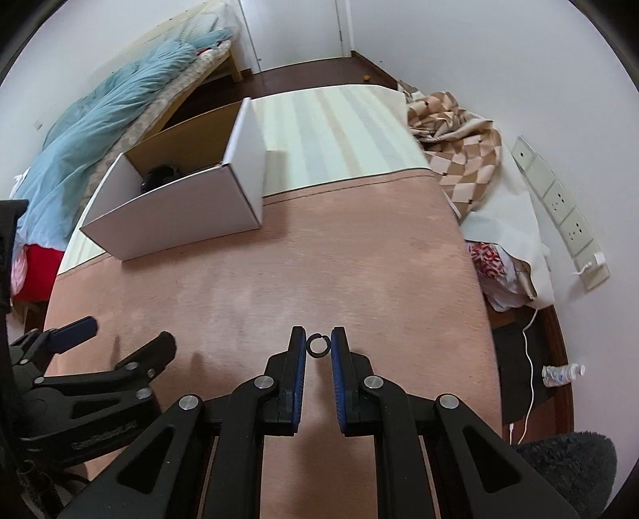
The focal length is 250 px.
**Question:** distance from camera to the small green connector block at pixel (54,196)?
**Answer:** There isn't a small green connector block in this view.

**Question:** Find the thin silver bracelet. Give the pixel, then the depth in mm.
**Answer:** No thin silver bracelet in view, so I can't say.

